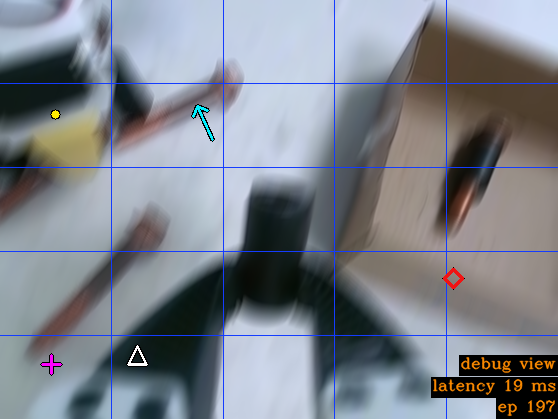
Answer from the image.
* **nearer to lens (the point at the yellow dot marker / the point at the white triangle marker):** point at the white triangle marker
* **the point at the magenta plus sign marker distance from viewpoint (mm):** 167
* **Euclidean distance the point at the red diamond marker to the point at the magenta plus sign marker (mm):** 173
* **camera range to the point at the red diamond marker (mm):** 163
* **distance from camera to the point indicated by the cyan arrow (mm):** 222
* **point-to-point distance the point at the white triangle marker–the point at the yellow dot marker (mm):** 104
